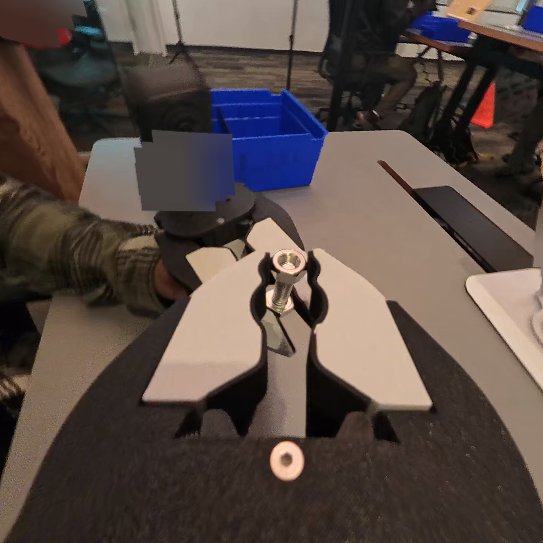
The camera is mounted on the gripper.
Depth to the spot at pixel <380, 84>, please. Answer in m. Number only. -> 2.17
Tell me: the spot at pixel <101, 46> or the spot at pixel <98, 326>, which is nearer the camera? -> spot at pixel <98, 326>
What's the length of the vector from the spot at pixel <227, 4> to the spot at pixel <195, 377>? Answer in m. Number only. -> 5.22
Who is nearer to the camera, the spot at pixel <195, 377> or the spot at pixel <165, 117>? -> spot at pixel <195, 377>
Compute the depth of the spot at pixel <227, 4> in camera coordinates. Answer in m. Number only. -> 3.76
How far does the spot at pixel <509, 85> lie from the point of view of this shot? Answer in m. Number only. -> 1.97
